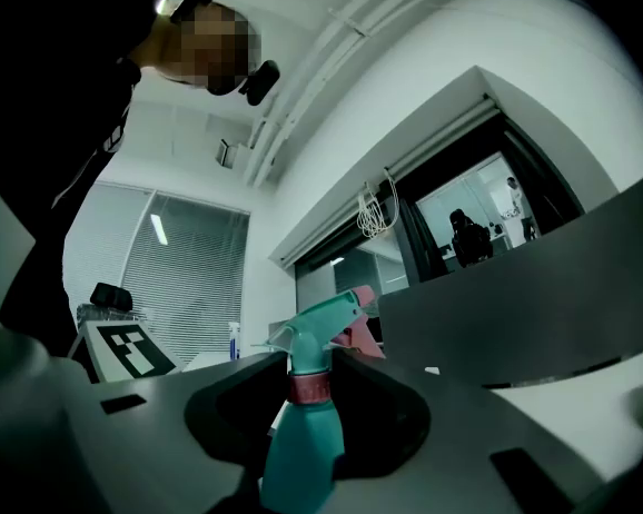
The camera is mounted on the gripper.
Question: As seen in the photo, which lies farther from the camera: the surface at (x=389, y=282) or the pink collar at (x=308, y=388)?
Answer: surface at (x=389, y=282)

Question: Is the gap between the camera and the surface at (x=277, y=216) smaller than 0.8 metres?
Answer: No

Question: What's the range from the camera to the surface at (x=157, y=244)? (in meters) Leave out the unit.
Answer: 1.23

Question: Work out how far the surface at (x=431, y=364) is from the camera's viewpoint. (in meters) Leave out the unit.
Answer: 0.30

